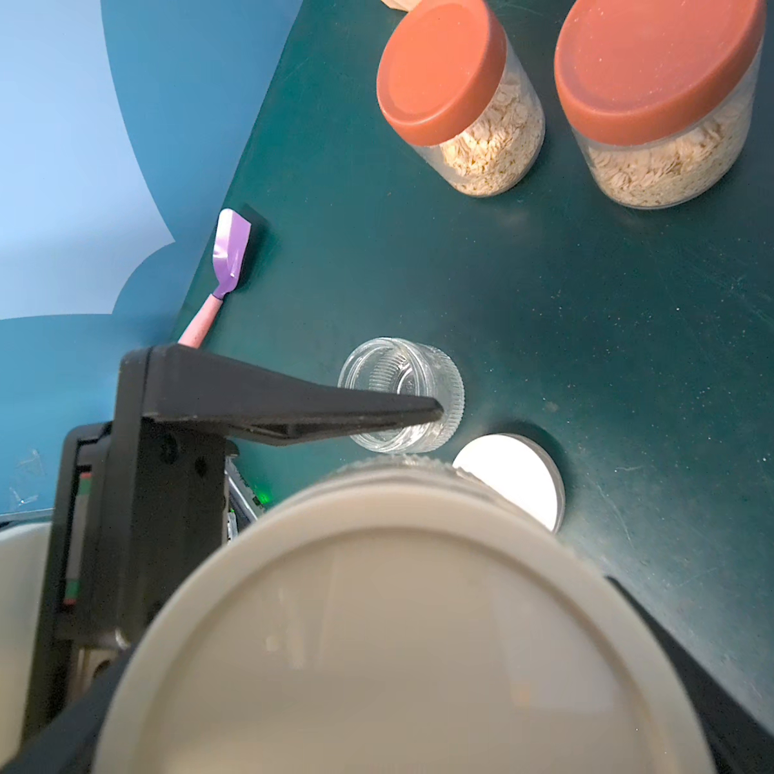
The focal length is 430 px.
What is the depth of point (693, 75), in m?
0.180
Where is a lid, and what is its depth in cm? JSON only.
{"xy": [650, 60], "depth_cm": 18.9}
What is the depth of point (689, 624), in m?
0.248
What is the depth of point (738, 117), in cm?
21.8
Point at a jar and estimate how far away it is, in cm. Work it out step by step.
Position in the image: (456, 95)
Edges: (395, 130), (520, 66)
Span in pixels = sqrt((520 - 395)^2 + (130 - 66)^2) = 140 px
True span: about 8.5 cm
Distance from the camera = focal length * true span / span in pixels = 430 * 8.5 / 140 = 26.1 cm
